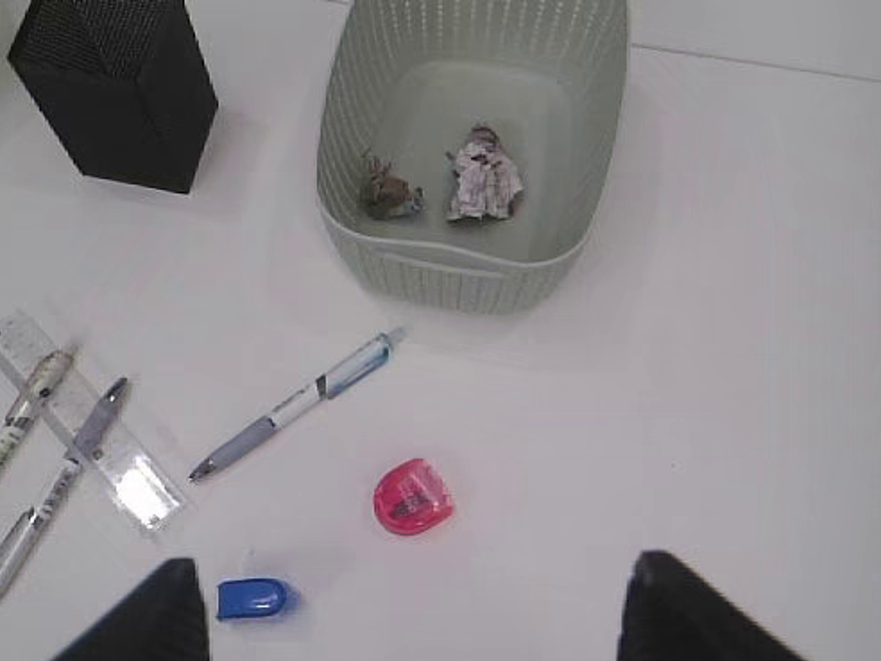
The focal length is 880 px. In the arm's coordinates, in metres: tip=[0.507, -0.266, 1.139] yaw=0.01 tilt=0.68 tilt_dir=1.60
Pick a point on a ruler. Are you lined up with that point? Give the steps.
Ruler: at (136, 480)
Spot straight below the gripper: (409, 609)
Error right in the image ≈ -0.153 m
Error up in the image ≈ 0.074 m
Image right, in the arm's axes = (cos(yaw), sin(yaw)) = (cos(0.01), sin(0.01)) = (1.000, 0.010)
Image up, in the arm's axes = (-sin(yaw), cos(yaw)) = (-0.010, 1.000)
Move = error right × image right + error up × image up = -0.153 × (1.000, 0.010) + 0.074 × (-0.010, 1.000) = (-0.154, 0.072) m
Goal = tip + move = (0.507, -0.266) + (-0.154, 0.072) = (0.353, -0.194) m
Length of the move = √((-0.154)² + 0.072²) = 0.170 m
Lined up (within 0.02 m)? 0.170 ≥ 0.02, so no
